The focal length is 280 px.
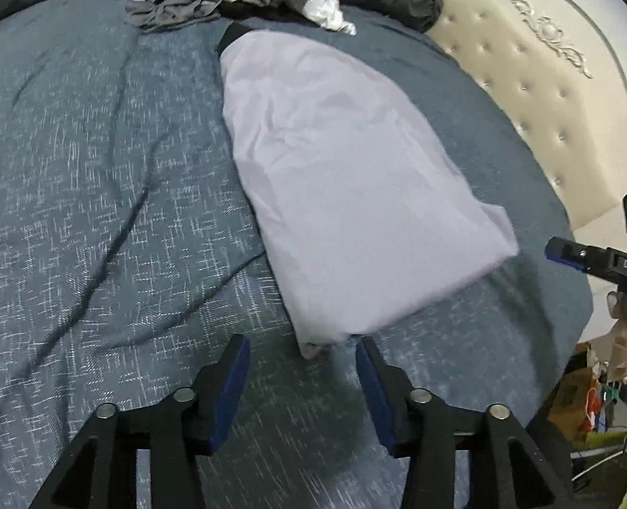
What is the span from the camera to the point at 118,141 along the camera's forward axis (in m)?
0.178

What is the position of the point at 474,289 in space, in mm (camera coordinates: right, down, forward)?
(174, 35, 266)

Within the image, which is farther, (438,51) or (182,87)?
(438,51)

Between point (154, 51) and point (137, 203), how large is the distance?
0.790 ft

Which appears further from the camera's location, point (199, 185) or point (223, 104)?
point (223, 104)

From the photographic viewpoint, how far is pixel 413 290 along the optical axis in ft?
0.637

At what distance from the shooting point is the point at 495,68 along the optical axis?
578 mm

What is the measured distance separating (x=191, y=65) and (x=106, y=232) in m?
0.228

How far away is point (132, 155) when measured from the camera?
0.591 feet

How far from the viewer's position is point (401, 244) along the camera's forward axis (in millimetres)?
203

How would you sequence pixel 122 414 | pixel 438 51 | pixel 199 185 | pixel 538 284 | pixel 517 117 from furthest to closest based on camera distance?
pixel 438 51
pixel 517 117
pixel 538 284
pixel 199 185
pixel 122 414

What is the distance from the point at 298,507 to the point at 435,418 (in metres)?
0.132

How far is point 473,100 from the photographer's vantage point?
54.9 cm

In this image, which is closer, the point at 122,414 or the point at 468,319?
the point at 122,414

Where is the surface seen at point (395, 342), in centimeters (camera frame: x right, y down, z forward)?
(6.3, 6.6, 20.0)

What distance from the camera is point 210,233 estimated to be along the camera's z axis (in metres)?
0.184

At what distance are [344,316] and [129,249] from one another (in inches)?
5.79

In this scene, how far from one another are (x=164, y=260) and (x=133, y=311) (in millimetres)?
39

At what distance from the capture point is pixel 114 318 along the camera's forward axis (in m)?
0.134

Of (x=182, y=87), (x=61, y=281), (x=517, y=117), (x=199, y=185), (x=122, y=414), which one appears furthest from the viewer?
(x=517, y=117)

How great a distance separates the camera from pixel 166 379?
13.6 cm

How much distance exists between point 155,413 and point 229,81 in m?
0.278

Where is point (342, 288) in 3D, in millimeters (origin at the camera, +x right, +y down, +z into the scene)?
(19, 22, 181)
